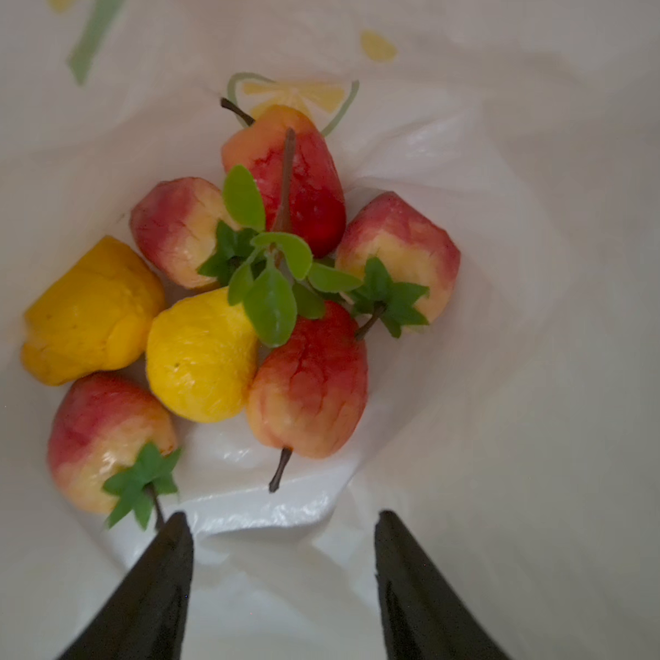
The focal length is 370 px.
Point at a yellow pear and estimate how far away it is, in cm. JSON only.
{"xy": [199, 353], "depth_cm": 15.6}
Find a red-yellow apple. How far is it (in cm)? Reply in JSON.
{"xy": [308, 383], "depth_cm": 15.2}
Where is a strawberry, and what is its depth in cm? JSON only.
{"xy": [109, 440], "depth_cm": 15.8}
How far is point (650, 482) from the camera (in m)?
0.168
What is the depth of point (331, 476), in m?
0.187
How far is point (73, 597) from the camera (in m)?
0.193
